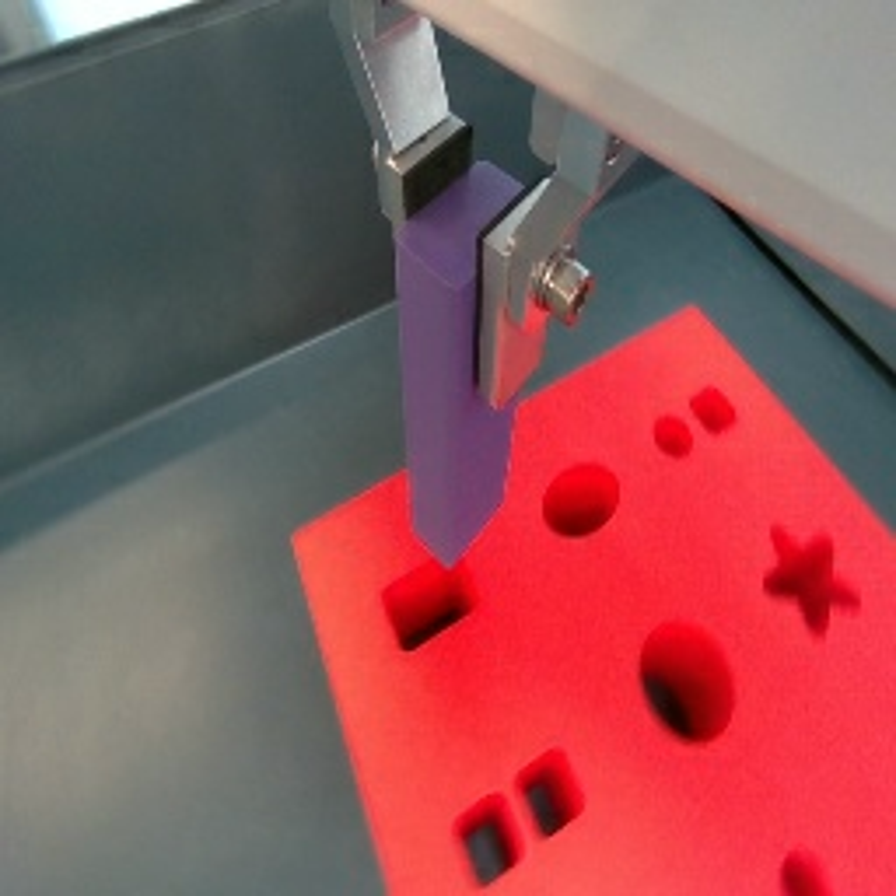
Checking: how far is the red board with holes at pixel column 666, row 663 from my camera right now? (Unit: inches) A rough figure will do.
It's about 9 inches away.
